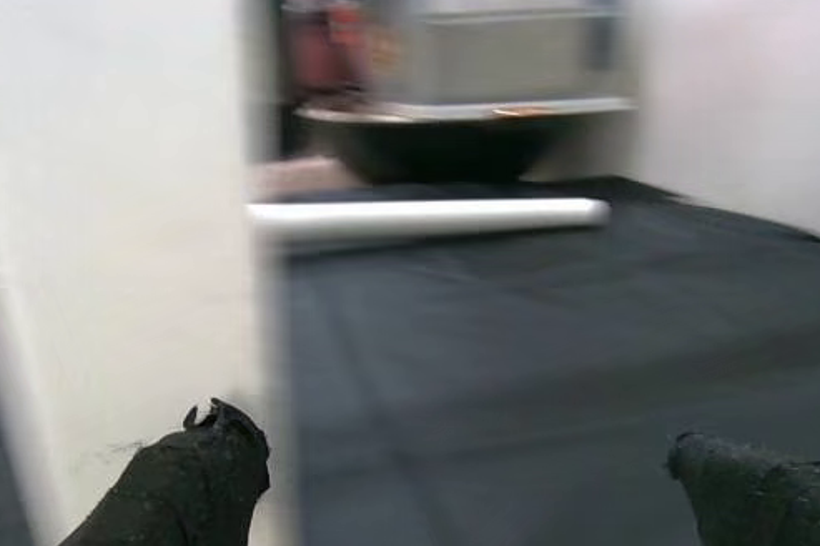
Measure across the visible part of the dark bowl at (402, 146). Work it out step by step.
Actual size ≈ 28.7 cm
Opposite edges: (322, 143), (543, 152)
Apparent size = sqrt((543 - 322)^2 + (152 - 143)^2) = 221 px
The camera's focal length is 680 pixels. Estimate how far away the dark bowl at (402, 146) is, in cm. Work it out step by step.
Depth = focal length * actual size / apparent size = 680 * 28.7 / 221 = 88.3 cm
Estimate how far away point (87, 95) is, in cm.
8.7
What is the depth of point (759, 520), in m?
0.083
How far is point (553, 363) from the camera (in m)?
0.387
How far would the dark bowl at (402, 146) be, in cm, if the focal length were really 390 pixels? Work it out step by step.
Depth = focal length * actual size / apparent size = 390 * 28.7 / 221 = 50.6 cm
